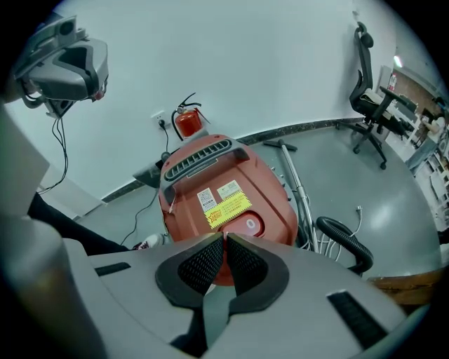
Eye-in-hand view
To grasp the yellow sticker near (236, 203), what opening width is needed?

25 millimetres

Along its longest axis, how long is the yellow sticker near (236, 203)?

60 millimetres

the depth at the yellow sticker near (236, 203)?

139 millimetres

